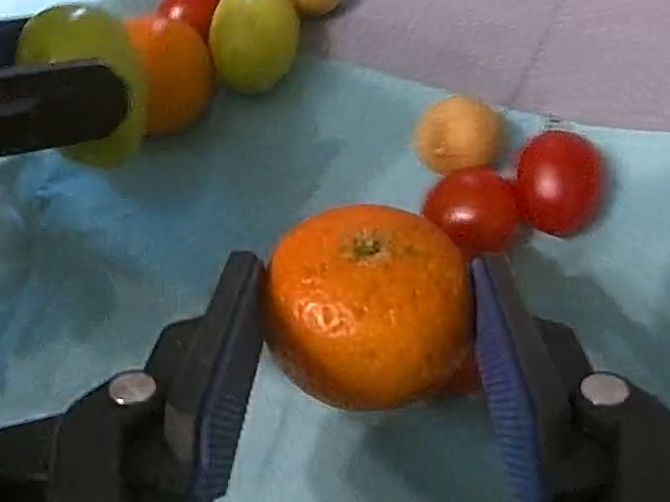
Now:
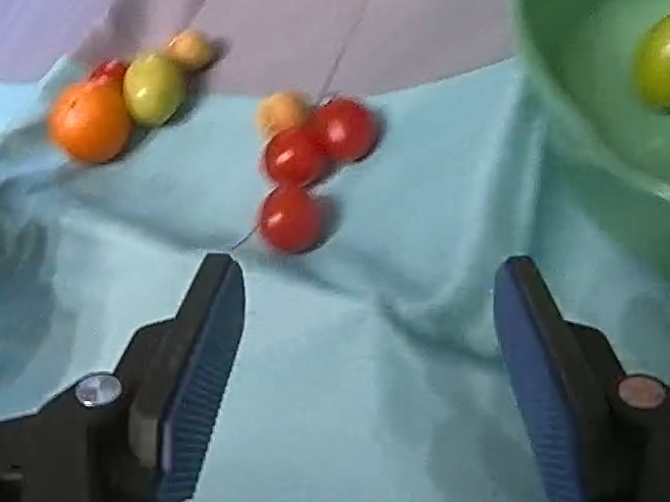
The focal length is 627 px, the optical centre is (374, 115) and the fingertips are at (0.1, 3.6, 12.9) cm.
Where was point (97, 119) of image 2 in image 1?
[168, 69]
